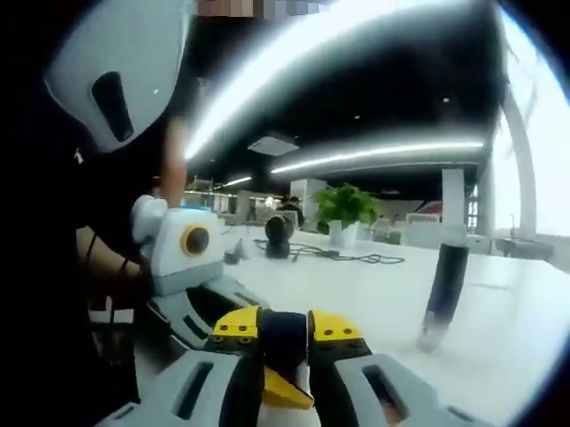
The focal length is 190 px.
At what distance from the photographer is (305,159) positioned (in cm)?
444.3

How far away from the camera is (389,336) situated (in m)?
0.181

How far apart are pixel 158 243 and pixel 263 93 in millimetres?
2834

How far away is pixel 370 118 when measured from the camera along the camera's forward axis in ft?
8.486

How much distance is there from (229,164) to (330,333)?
18.207 ft

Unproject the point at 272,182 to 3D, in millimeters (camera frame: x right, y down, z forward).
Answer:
(-571, -1001, 5091)

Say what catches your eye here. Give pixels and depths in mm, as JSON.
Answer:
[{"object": "small dark round cap", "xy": [285, 334], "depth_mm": 82}]

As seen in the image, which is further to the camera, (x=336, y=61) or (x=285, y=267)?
(x=336, y=61)

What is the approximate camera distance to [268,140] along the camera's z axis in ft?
11.620

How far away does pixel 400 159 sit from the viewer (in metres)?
3.634

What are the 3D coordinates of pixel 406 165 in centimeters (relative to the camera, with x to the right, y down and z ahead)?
(273.8, -128.9, 383.2)

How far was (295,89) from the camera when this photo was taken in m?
2.147

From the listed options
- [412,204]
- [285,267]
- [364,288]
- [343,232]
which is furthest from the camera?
[412,204]

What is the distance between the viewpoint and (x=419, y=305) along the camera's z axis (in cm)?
24.9

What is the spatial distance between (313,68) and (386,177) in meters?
3.595

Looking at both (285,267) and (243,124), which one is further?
(243,124)

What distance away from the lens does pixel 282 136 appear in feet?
11.492

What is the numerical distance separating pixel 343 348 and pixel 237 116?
349.3cm
